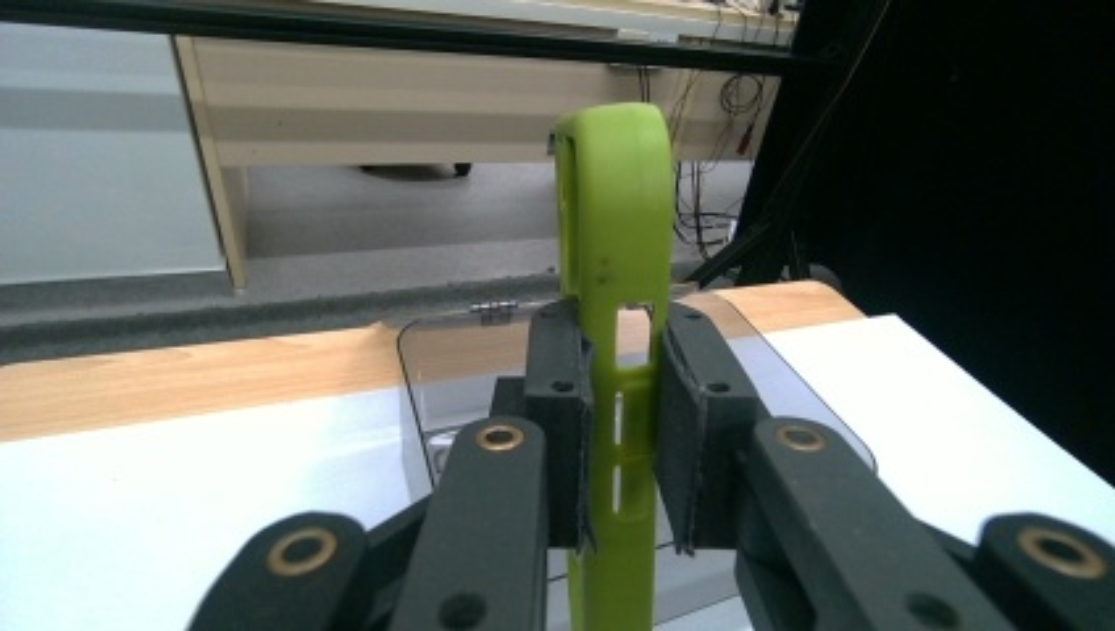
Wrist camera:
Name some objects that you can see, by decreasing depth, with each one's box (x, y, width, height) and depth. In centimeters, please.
- black cable: [736, 76, 29, 82], 173.9 cm
- black cable: [721, 74, 42, 42], 163.0 cm
- black curtain: [799, 0, 316, 481], 126.0 cm
- white paper sheet: [768, 316, 347, 226], 46.8 cm
- white paper sheet: [0, 389, 410, 242], 30.9 cm

